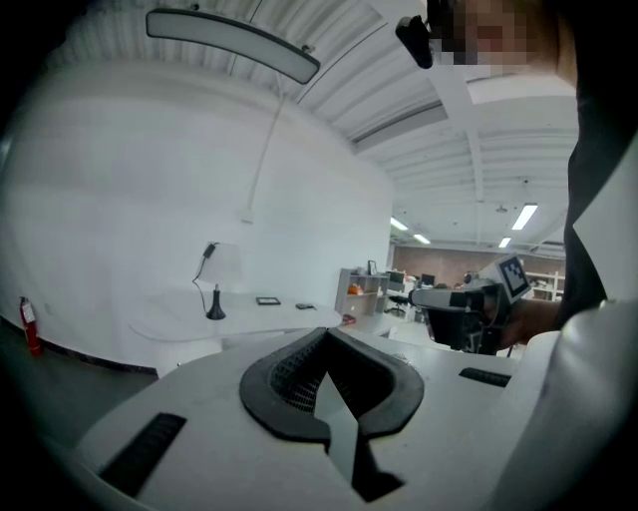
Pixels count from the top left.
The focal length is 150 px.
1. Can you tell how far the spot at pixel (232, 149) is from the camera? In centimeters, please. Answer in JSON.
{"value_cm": 89.9}
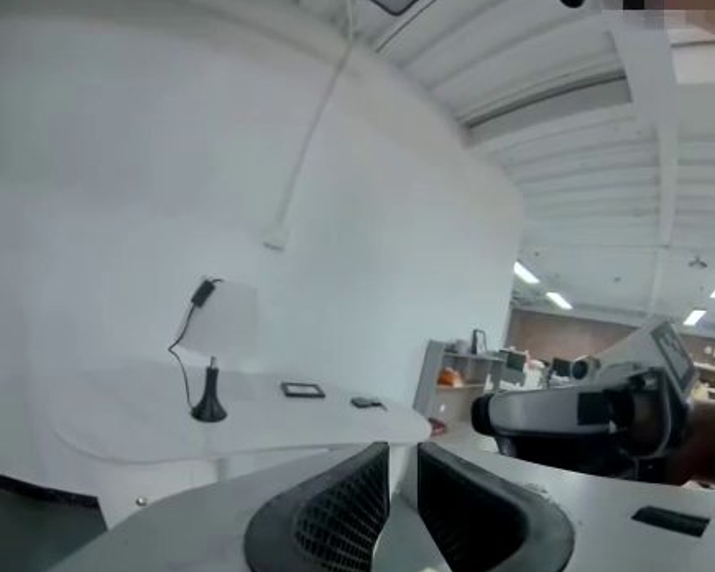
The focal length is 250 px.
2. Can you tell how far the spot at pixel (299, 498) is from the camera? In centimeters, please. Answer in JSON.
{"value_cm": 5.6}
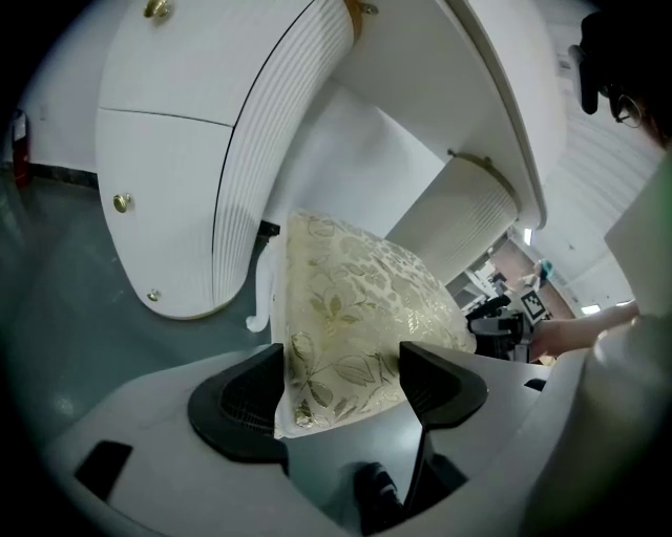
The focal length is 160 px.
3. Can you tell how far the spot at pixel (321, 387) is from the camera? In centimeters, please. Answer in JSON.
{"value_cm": 7.1}
